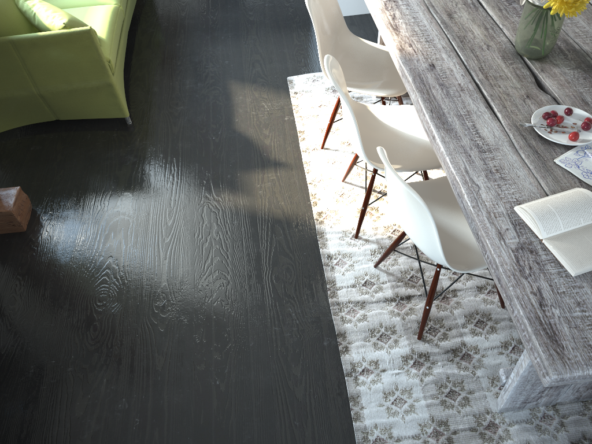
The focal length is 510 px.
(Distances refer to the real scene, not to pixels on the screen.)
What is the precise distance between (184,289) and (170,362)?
1.13ft

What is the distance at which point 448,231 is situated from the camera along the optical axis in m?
1.89

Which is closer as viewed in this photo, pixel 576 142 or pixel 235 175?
pixel 576 142

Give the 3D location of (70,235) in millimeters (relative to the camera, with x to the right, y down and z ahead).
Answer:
(-1111, 67, 2523)

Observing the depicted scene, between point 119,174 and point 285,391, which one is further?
point 119,174

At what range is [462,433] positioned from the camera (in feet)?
5.85

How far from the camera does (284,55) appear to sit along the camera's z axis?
3535 mm

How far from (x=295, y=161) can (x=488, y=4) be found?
1.19 metres

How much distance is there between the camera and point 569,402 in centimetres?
184

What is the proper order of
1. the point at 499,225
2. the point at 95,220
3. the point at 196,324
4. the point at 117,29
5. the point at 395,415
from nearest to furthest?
the point at 499,225 → the point at 395,415 → the point at 196,324 → the point at 95,220 → the point at 117,29

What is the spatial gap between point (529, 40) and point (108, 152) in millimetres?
2215

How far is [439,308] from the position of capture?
2122 millimetres

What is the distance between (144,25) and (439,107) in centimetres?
296

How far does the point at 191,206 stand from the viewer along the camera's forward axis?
2.61 metres

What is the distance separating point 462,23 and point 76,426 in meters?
2.19

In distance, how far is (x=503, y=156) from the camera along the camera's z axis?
5.18 feet

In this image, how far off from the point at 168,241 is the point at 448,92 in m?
1.43

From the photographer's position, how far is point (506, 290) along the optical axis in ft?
4.19

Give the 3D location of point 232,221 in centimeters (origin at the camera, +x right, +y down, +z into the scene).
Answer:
(-31, 0, 252)

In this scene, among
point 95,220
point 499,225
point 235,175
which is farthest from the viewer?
point 235,175

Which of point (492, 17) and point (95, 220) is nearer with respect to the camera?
point (492, 17)

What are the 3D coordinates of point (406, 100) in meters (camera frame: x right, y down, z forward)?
(0.67, -0.74, 3.10)

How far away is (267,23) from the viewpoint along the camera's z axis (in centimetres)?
386
